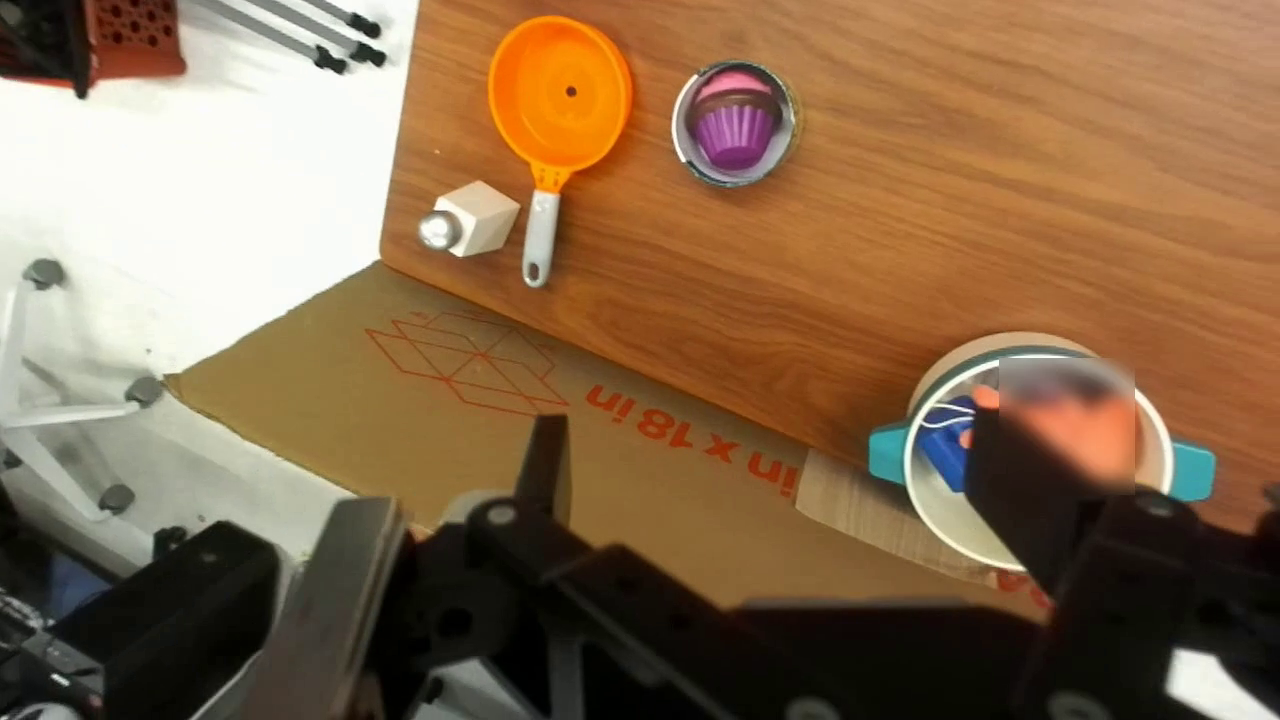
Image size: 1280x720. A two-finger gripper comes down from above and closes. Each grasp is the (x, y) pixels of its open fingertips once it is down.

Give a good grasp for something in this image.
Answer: [[740, 42], [743, 201]]

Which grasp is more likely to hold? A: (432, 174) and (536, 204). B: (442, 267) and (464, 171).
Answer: B

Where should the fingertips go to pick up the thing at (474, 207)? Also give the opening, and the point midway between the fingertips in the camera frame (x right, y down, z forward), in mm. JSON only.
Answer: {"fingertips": [[447, 176], [475, 271]], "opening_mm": 61, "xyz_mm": [-113, -86, 468]}

